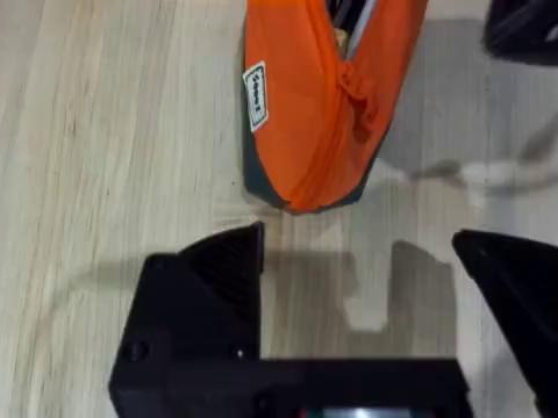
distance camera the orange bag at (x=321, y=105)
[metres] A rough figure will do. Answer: 0.21
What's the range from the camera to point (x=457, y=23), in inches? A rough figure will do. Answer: 13
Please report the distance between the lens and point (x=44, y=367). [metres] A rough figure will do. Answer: 0.26
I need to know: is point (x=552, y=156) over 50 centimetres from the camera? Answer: no
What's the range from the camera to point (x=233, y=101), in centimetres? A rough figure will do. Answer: 30
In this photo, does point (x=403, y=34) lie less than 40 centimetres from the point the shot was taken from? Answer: yes
